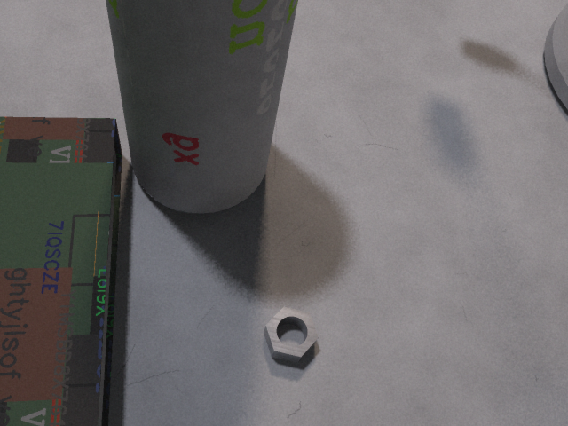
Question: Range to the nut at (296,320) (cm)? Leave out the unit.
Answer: 22.6

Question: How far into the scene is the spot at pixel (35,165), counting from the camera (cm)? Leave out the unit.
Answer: 22.0

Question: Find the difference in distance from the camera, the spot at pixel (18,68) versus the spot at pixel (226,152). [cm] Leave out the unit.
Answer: 6.0

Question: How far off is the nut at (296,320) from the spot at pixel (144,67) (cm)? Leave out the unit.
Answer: 10.1

